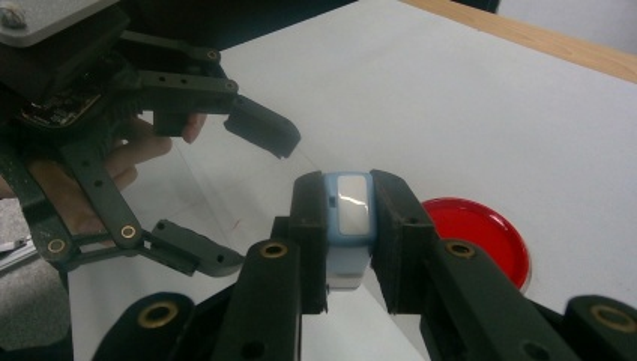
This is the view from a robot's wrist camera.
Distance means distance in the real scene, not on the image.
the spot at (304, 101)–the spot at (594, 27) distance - 154.4 cm
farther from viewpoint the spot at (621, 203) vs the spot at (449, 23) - the spot at (449, 23)
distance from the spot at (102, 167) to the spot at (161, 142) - 7.5 cm
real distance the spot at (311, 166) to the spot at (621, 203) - 22.3 cm
